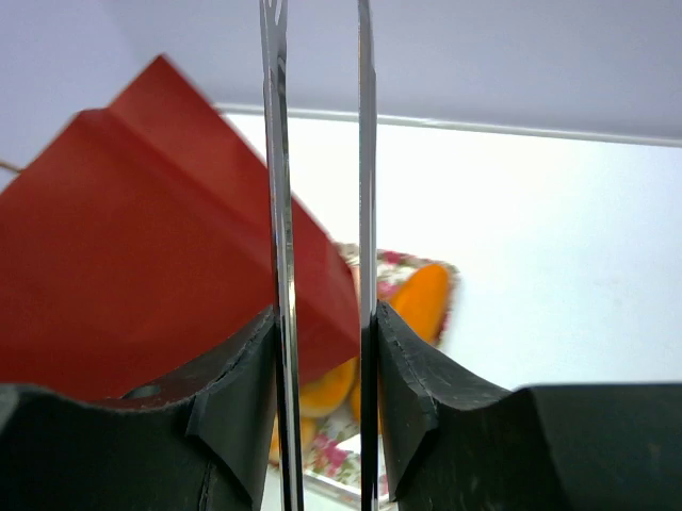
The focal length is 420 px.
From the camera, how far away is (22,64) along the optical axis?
0.695 meters

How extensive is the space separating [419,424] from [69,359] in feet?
1.018

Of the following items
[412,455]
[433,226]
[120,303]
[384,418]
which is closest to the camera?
[412,455]

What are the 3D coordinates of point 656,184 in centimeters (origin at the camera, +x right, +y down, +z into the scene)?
(42.4, -10.0, 56.3)

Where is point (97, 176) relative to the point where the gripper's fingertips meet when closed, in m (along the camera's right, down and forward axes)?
(-0.139, -0.067, 0.095)

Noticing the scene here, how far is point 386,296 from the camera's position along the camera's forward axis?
1.729 feet

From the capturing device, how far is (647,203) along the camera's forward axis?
54.6 cm

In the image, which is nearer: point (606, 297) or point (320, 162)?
point (606, 297)

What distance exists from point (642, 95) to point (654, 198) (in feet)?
0.500

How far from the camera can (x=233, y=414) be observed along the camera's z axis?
0.080m

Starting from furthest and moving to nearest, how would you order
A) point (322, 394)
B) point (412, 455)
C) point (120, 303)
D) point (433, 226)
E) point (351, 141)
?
point (351, 141)
point (433, 226)
point (322, 394)
point (120, 303)
point (412, 455)

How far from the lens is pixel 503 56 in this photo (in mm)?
609

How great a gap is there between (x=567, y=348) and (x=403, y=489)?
1.441 ft

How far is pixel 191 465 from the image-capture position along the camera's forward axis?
2.36 inches

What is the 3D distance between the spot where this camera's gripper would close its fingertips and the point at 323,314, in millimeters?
185

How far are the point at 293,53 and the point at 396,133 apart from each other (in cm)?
23.2

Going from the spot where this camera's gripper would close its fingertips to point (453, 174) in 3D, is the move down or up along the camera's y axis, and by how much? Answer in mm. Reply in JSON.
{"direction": "up", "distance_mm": 148}

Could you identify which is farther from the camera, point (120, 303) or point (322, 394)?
point (322, 394)

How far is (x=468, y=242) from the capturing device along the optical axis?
0.558 metres

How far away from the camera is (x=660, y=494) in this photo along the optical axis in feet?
0.095

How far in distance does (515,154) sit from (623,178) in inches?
5.88

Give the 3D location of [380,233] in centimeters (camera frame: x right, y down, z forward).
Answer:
(5.3, -3.5, 59.3)

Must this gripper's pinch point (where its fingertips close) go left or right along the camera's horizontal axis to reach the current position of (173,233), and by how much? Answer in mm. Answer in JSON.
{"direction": "left", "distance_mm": 103}

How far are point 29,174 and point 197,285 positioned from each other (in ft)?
0.377

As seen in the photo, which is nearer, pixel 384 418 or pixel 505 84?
pixel 384 418

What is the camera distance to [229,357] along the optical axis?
0.096m

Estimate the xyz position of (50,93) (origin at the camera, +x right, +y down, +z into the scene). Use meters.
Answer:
(-0.522, -0.295, 0.742)
